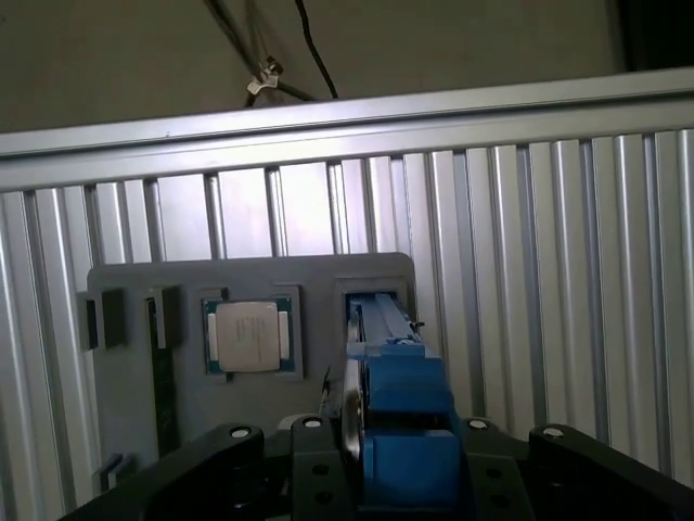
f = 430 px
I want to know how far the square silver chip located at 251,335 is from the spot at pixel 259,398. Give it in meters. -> 0.044 meters.
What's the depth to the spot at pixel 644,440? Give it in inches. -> 10.9 inches.
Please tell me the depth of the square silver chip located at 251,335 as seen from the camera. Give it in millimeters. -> 255 millimeters.
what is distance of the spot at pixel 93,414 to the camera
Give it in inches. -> 10.9 inches.
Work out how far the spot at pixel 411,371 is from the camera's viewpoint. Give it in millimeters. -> 120 millimeters.
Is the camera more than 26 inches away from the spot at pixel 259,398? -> No.
